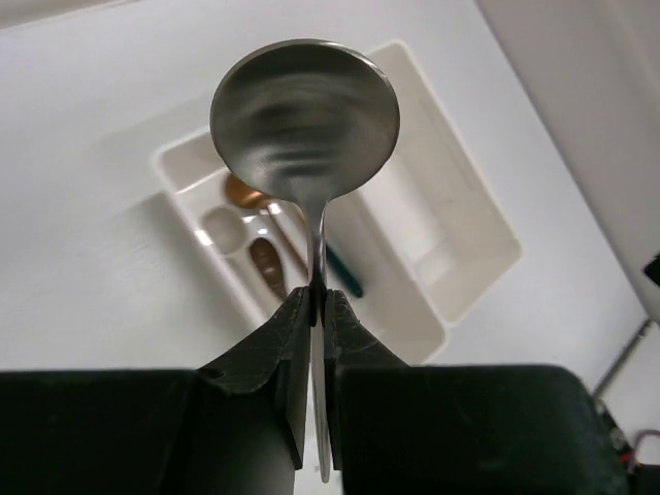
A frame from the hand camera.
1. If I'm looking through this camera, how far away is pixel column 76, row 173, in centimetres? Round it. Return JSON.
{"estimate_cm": 35}
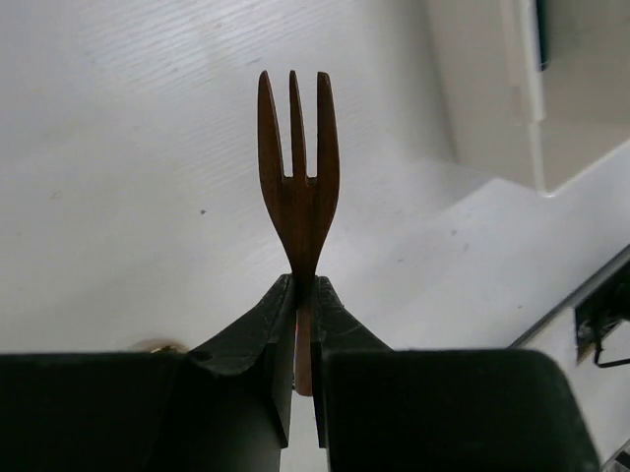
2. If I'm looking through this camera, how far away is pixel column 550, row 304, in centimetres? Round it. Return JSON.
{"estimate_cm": 52}
